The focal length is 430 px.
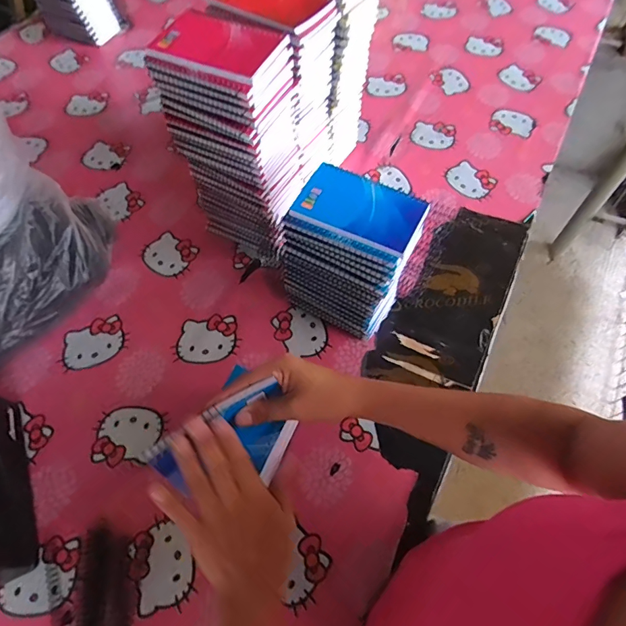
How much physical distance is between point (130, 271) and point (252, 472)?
0.41 metres

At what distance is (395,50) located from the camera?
96.0cm

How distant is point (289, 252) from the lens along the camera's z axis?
50.9 centimetres

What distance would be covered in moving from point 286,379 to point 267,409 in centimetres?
3.5

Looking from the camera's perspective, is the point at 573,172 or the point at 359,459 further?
the point at 573,172

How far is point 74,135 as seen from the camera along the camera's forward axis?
832mm

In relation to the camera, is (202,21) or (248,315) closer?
(202,21)

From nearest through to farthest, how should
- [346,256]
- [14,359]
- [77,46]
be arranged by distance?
[346,256], [14,359], [77,46]

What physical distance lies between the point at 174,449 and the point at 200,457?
0.02m

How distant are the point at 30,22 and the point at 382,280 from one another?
3.855 feet

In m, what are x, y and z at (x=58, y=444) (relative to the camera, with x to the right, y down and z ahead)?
(-0.322, 0.166, 0.543)

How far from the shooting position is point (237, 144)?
0.50 metres

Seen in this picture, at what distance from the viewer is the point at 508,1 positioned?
102.7cm

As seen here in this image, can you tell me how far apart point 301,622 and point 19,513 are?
33.1 centimetres

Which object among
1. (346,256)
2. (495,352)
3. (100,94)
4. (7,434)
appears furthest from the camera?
(495,352)

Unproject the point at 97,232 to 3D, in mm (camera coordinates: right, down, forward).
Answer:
(-324, -121, 645)

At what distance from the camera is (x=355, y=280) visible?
0.48 metres

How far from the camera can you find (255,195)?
1.850 ft

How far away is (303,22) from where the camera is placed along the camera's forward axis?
48.0cm

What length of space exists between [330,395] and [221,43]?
0.39 metres

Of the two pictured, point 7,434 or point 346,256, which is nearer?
point 346,256

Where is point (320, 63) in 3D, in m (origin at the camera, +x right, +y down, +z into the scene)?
(0.010, -0.317, 0.546)

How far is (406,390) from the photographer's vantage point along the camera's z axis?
430mm
